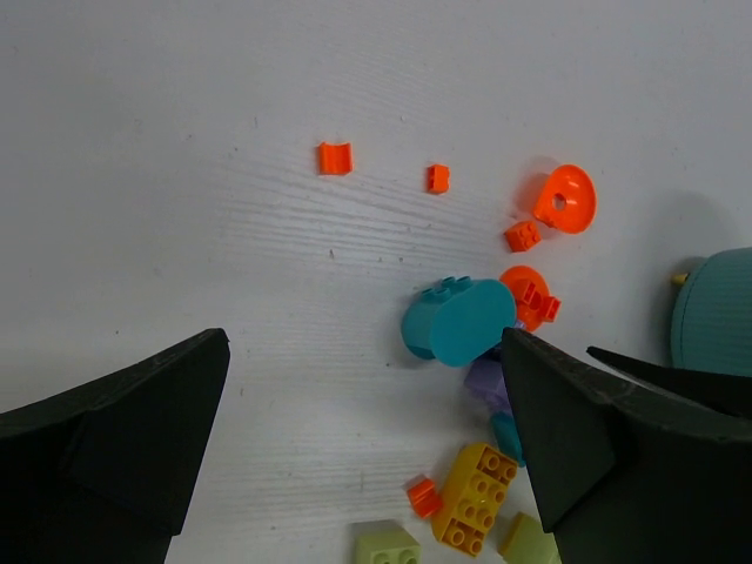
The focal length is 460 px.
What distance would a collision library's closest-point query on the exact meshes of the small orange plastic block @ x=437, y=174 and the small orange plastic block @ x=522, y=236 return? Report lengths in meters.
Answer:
0.053 metres
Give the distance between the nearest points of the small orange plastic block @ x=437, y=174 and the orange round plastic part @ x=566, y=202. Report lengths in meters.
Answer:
0.062 metres
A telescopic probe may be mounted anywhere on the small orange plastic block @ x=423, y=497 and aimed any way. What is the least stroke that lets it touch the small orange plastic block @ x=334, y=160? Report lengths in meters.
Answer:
0.187 metres
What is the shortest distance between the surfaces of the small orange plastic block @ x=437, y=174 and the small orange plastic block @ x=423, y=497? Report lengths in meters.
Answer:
0.174 metres
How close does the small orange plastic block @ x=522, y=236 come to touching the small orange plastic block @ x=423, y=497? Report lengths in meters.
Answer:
0.155 metres
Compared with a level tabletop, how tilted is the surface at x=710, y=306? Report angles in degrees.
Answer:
84°
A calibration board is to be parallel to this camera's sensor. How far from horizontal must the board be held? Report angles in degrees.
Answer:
25°
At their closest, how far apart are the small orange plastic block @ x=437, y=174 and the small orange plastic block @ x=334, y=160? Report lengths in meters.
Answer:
0.053 metres
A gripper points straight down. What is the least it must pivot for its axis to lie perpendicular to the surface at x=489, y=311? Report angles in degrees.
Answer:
1°
